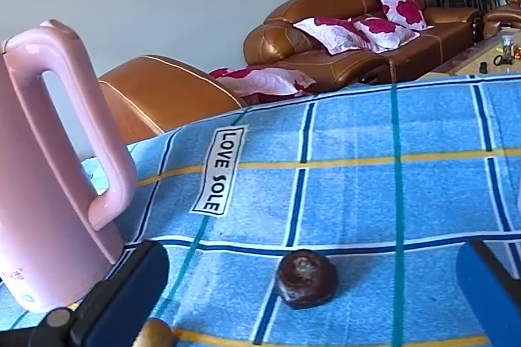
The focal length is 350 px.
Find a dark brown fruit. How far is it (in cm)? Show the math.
Position in the image: (306, 278)
Endpoints: (274, 279), (338, 279)
Size in the image = 338 - 274 = 64 px
True size ≈ 3.8 cm
Depth = focal length · true size / size in the image = 350 · 3.8 / 64 = 20.8 cm
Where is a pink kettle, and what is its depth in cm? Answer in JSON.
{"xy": [21, 165], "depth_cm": 19.1}
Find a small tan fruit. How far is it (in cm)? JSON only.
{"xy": [152, 341], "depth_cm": 16.6}
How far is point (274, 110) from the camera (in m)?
0.343
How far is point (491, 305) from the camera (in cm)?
8.2
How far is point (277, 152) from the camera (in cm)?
30.6
